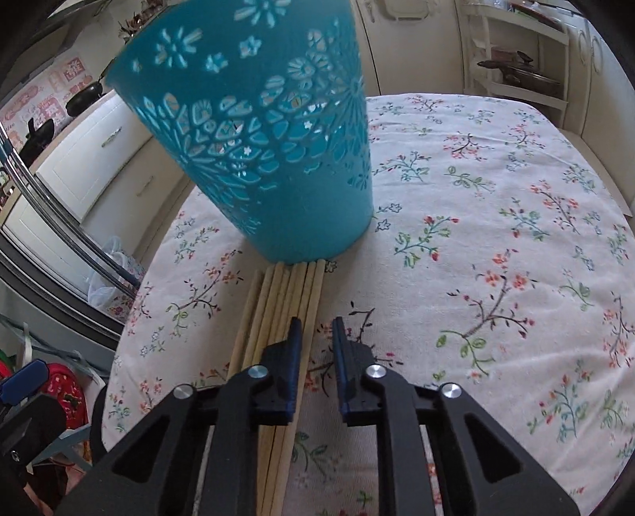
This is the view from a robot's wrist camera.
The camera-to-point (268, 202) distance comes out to 11 cm.
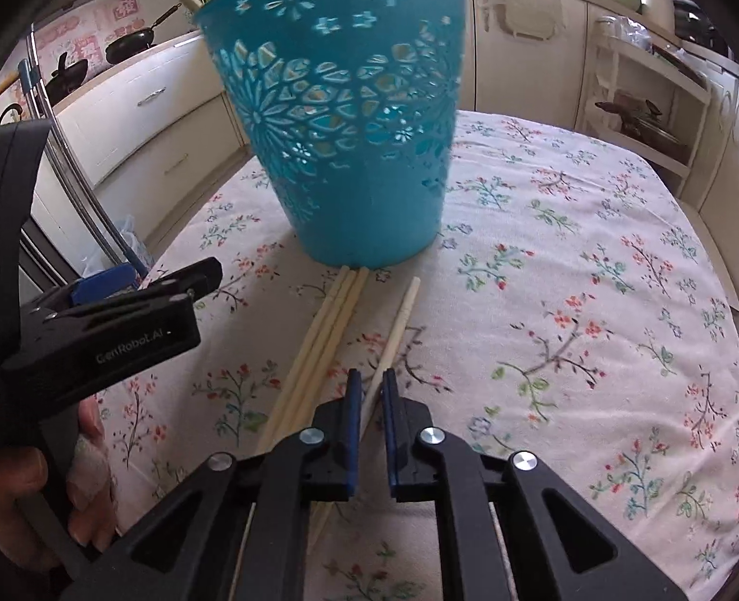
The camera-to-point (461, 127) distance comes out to 28 cm.
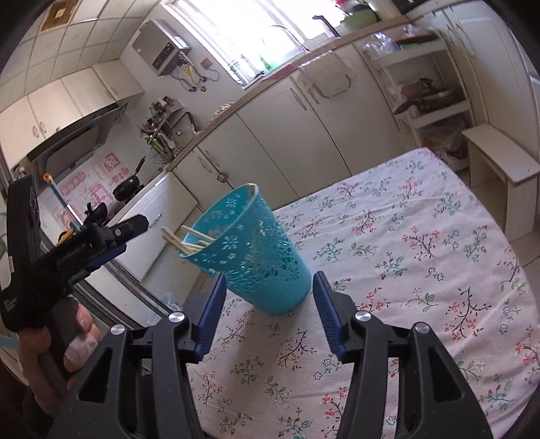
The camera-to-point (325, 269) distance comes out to 29 cm.
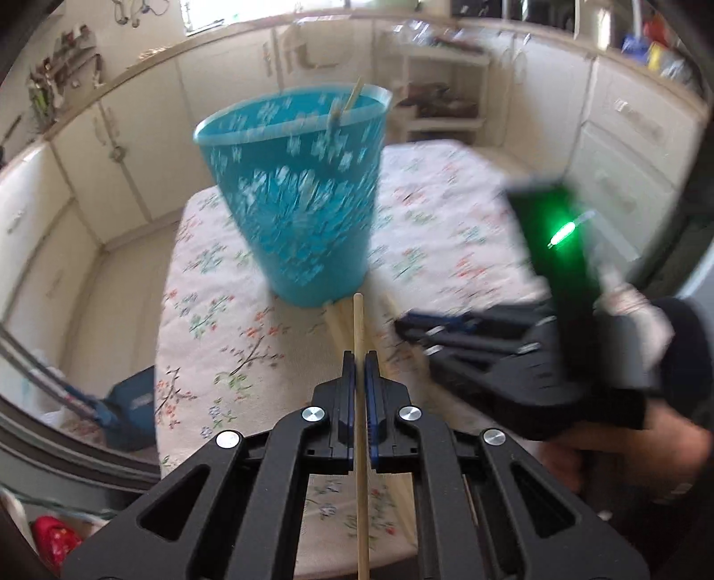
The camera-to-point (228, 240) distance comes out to 30 cm.
